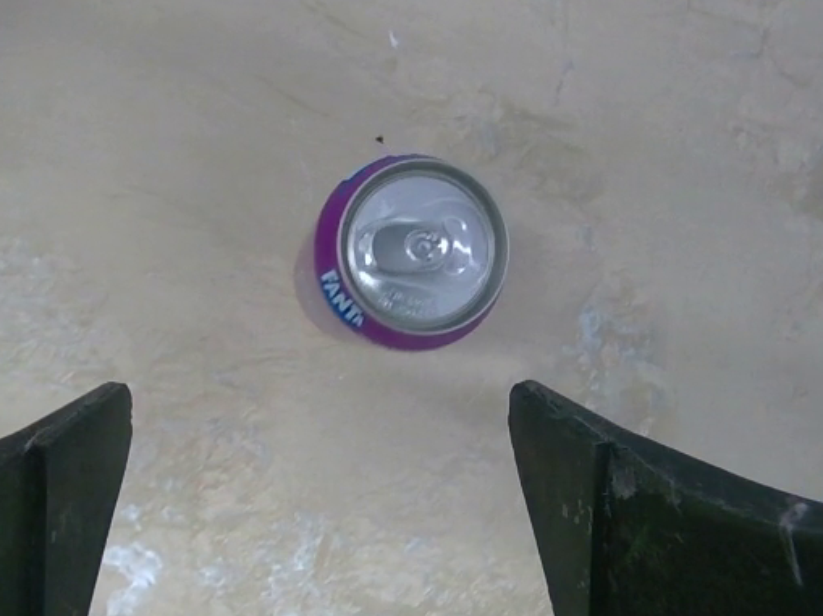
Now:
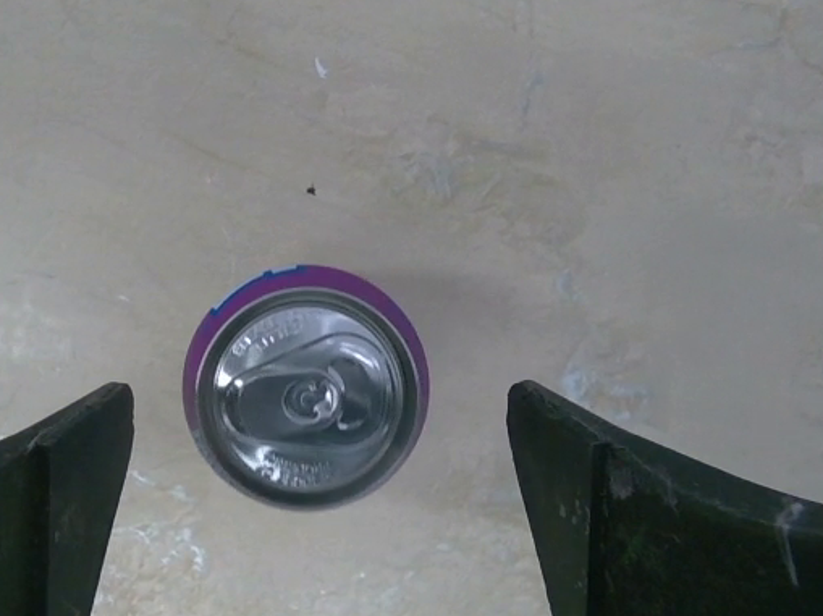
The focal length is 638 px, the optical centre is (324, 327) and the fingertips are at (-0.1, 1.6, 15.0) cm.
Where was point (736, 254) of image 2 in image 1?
[724, 224]
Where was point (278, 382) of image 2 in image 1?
[403, 230]
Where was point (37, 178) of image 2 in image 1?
[147, 107]
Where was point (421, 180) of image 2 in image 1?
[471, 138]
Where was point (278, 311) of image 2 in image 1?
[400, 179]
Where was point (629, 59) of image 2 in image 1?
[643, 56]
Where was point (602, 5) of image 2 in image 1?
[623, 11]
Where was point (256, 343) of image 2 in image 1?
[385, 201]
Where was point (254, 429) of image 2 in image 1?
[383, 265]
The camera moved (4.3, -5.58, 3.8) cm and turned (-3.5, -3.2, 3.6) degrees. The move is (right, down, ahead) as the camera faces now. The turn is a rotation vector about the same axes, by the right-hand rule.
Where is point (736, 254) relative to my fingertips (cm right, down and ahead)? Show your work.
Match in image 1: (724, 224)
Lens distortion: small
With the camera's turn undone = (724, 224) rotated by (3.5, 3.2, -3.6) degrees = (772, 151)
Shift in y = 151 - 254 = -103 px
Pixels from centre = 151 - 327 = -176 px
Depth = (focal length · move down - pixels from centre · move ahead) / shift = (638 · (-5.58) - (-176) · 3.8) / (-103) = (-3560.04 - (-668.8)) / (-103) = -2891.24 / (-103) = 28.1 cm
Right of the camera ≈ 18.4 cm
Down from the camera ≈ -3.2 cm
Offset = (right, down, depth) - fingertips = (18.4, -3.2, 28.1) - (-0.1, 1.6, 15.0) = (18.5, -4.8, 13.1) cm
Would closing now pinch that exact spot? no
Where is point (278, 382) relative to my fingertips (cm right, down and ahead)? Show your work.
Match in image 1: (403, 230)
Lens distortion: small
With the camera's turn undone = (403, 230) rotated by (3.5, 3.2, -3.6) degrees = (433, 183)
Shift in y = 183 - 382 = -199 px
Pixels from centre = 183 - 327 = -144 px
Depth = (focal length · move down - pixels from centre · move ahead) / shift = (638 · (-5.58) - (-144) · 3.8) / (-199) = (-3560.04 - (-547.2)) / (-199) = -3012.84 / (-199) = 15.1 cm
Right of the camera = (x - centre x) · depth / focal length = (278 - 324) · 15.1 / 638 = -1.1 cm
Down from the camera = (y - centre y) · depth / focal length = (382 - 327) · 15.1 / 638 = 1.3 cm
Offset = (right, down, depth) - fingertips = (-1.1, 1.3, 15.1) - (-0.1, 1.6, 15.0) = (-1.0, -0.3, 0.1) cm
Would closing now pinch that exact spot? yes
